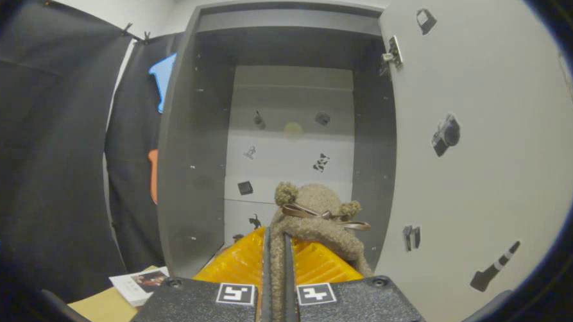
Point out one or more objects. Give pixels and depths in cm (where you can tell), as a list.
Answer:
- black cloth wall (43, 156)
- dark grey shoe cabinet (191, 169): 36.0 cm
- small white booklet (140, 285): 45.0 cm
- fuzzy brown shoe (316, 214)
- pale back panel (290, 131): 55.7 cm

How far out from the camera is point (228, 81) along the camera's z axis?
0.51 metres

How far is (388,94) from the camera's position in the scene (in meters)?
0.32

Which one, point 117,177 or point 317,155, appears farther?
point 117,177

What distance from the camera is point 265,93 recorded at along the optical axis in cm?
56.1

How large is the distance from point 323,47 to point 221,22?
230 mm

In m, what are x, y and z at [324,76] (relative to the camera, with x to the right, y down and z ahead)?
(0.115, -0.280, 0.560)

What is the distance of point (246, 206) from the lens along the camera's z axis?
55.2 centimetres

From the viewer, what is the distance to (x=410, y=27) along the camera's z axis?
200 millimetres

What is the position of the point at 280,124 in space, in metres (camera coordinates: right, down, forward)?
(-0.017, -0.112, 0.557)

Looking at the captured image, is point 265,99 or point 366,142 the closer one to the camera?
point 366,142

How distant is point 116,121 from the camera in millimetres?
763

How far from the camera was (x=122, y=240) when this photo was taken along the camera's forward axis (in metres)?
0.76

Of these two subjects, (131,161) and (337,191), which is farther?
(131,161)

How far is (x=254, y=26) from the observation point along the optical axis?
0.29 metres

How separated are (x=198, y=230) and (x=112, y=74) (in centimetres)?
101.9

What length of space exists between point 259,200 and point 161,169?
1.043 ft

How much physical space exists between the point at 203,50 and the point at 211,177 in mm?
319
